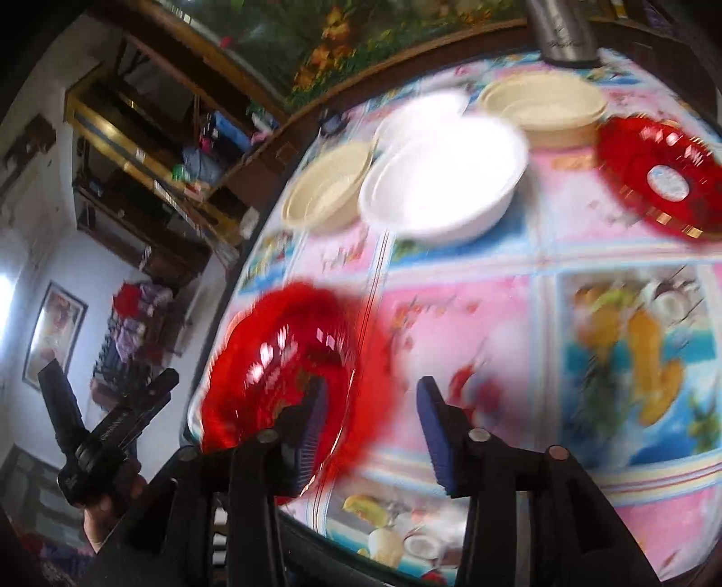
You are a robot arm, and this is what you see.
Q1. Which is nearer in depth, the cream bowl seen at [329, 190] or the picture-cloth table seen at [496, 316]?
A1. the picture-cloth table

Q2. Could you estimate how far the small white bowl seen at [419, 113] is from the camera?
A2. ~0.309 m

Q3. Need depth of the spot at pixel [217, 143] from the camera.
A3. ~1.344 m

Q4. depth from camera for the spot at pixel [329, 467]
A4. ~0.189 m

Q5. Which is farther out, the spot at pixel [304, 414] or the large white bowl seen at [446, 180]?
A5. the large white bowl seen at [446, 180]

